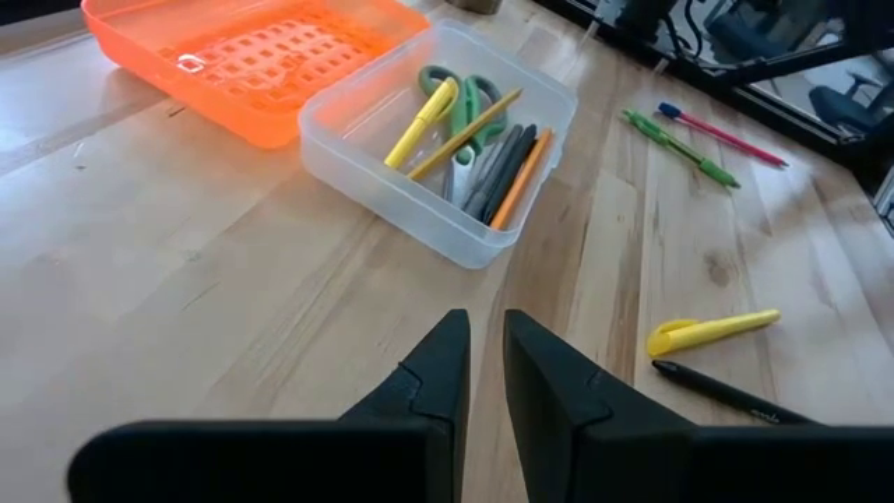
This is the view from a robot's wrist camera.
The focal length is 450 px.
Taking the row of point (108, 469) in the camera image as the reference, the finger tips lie above it.
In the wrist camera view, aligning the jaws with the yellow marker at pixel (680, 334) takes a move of 127 mm right and 81 mm down.
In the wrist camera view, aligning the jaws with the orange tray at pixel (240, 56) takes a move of 153 mm left and 78 mm up.
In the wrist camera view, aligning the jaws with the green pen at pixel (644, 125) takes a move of 192 mm right and 23 mm up.
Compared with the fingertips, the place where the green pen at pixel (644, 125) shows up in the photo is higher.
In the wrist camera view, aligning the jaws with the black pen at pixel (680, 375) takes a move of 120 mm right and 95 mm down.
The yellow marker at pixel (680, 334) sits 269 mm from the camera.
